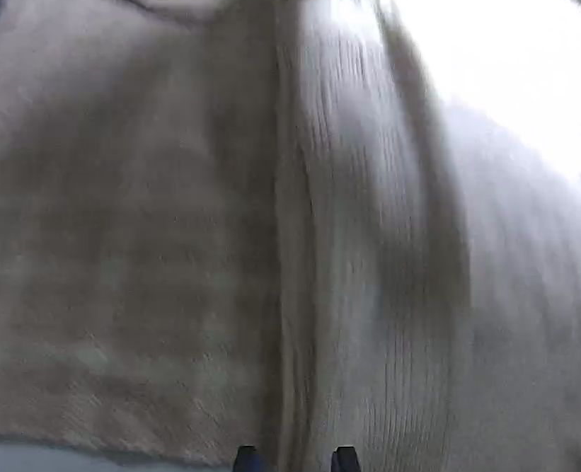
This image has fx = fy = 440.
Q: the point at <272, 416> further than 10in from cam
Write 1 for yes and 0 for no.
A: 0
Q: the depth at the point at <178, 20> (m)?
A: Maybe 0.278m.
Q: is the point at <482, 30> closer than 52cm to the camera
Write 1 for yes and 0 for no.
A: 1
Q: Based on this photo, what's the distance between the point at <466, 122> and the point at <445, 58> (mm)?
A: Estimated: 63mm.
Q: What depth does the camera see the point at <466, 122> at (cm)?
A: About 25.0cm.
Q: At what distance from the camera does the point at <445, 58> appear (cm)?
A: The camera is 27.9cm from the point at <445, 58>.
